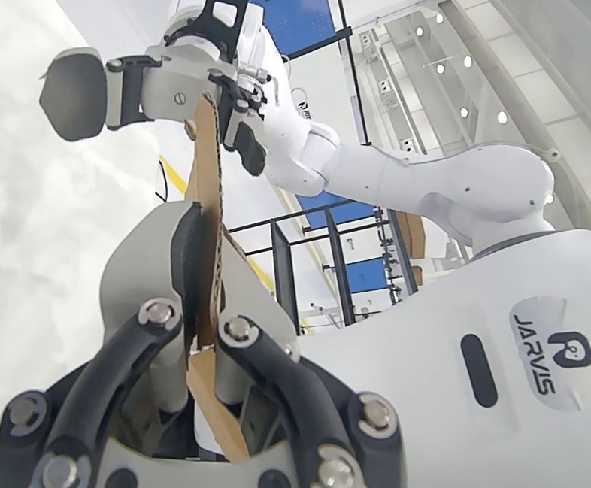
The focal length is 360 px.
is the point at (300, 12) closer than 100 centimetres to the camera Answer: no
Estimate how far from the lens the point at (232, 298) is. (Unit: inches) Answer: ~3.9 inches
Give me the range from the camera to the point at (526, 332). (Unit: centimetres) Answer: ~38.0 centimetres
